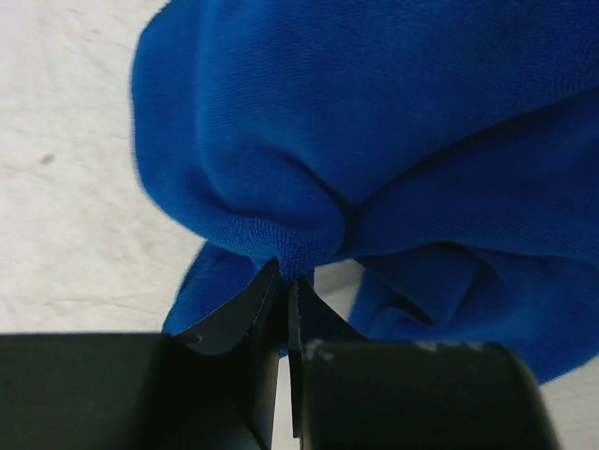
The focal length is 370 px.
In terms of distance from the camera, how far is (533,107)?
0.386 feet

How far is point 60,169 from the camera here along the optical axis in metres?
0.24

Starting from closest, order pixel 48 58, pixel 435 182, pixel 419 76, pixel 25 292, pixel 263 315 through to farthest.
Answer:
1. pixel 263 315
2. pixel 419 76
3. pixel 435 182
4. pixel 48 58
5. pixel 25 292

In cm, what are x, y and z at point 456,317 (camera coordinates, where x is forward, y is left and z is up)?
(16.1, -7.0, -3.9)

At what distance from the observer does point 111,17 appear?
186 mm

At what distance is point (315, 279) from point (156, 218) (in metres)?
0.10

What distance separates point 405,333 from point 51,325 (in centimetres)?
29.3

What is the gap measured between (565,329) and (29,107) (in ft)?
1.01

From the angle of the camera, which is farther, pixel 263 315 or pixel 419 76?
pixel 419 76

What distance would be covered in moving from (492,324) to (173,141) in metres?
0.16

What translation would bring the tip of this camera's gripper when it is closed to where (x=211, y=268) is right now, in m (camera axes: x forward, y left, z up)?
(0.020, 0.034, -0.001)

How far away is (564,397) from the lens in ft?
0.61

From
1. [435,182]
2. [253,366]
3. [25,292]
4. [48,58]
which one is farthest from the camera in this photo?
[25,292]

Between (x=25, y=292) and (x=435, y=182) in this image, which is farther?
(x=25, y=292)

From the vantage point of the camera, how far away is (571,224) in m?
0.12

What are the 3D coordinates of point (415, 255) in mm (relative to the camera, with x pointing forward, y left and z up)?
(161, -51, -11)

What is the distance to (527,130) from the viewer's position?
130mm

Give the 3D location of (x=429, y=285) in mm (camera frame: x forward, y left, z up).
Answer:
(158, -57, -24)

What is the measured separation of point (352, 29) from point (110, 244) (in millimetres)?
207

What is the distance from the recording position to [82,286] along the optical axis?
0.895ft

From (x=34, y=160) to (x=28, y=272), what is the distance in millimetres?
100

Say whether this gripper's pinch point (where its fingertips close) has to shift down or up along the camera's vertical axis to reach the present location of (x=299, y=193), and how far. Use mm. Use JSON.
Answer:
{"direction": "up", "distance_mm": 31}

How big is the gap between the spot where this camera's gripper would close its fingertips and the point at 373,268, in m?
0.04

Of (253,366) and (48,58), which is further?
(48,58)

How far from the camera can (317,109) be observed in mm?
130

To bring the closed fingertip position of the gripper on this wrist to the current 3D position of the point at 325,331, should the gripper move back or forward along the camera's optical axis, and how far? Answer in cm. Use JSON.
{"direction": "back", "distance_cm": 6.9}

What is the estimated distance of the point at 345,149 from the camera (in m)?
0.14
